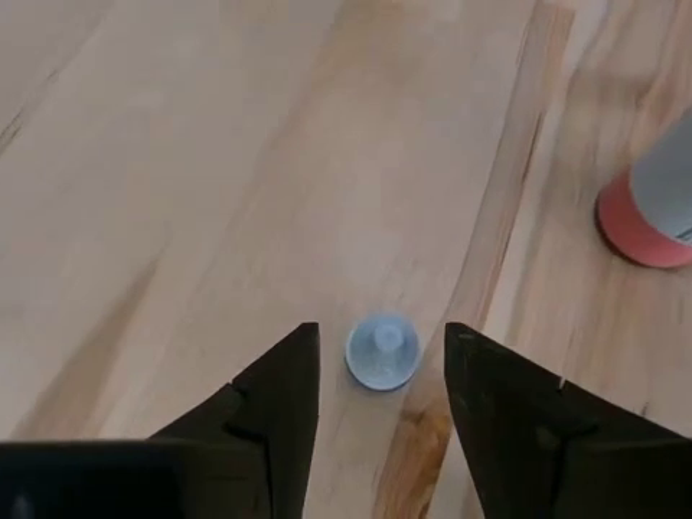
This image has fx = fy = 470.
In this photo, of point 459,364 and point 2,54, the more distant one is point 2,54.
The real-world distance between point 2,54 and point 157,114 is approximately 7.2 centimeters.
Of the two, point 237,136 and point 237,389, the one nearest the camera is point 237,389.
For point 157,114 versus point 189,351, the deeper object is point 157,114.
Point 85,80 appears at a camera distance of 17.4 centimeters.
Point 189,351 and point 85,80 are 11.3 centimeters apart.
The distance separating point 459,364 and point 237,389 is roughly 4.5 centimeters.
